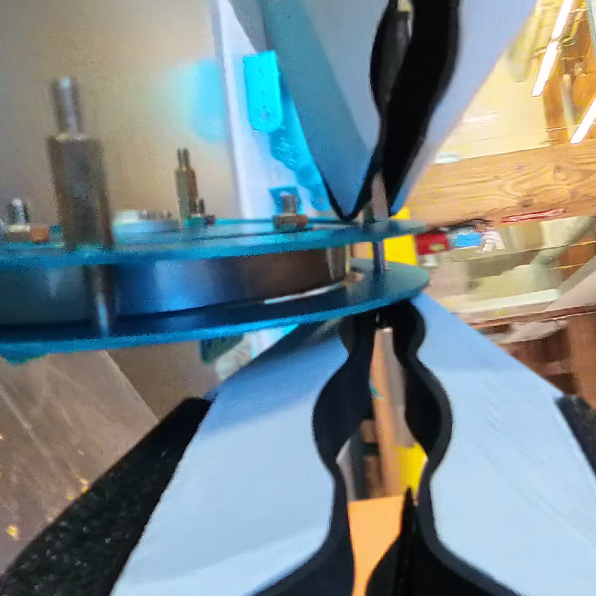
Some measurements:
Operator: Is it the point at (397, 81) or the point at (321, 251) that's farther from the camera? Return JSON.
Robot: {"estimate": "point at (397, 81)"}
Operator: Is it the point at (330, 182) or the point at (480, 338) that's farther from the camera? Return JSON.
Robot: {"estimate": "point at (330, 182)"}
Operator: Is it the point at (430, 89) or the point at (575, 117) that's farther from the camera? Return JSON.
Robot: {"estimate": "point at (575, 117)"}
